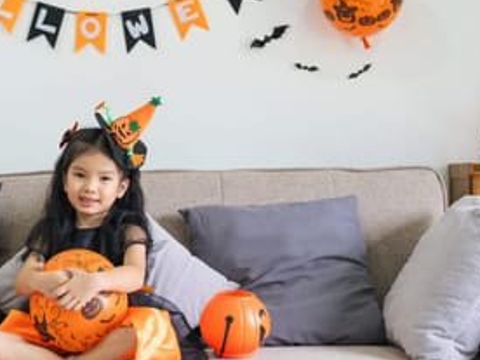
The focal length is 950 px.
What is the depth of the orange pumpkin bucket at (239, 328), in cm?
212.3
